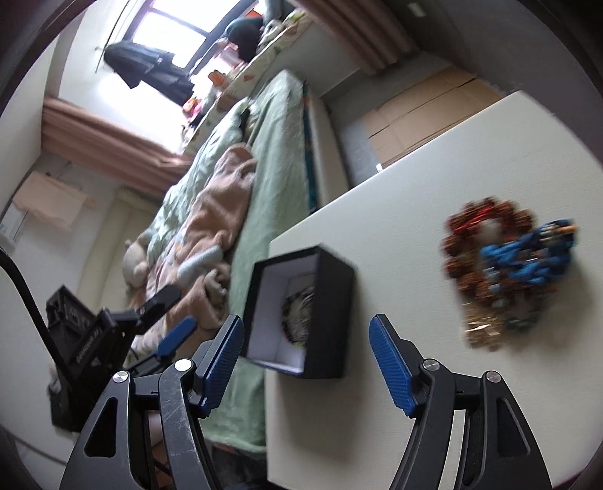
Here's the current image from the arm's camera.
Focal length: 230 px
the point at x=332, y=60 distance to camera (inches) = 43.3
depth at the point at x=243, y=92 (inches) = 50.2
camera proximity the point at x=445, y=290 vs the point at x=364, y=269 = point at x=445, y=290
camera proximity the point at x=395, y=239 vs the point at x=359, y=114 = point at x=395, y=239
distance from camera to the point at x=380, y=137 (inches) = 36.5
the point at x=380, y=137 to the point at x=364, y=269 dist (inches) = 37.4
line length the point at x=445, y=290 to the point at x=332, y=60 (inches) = 64.4
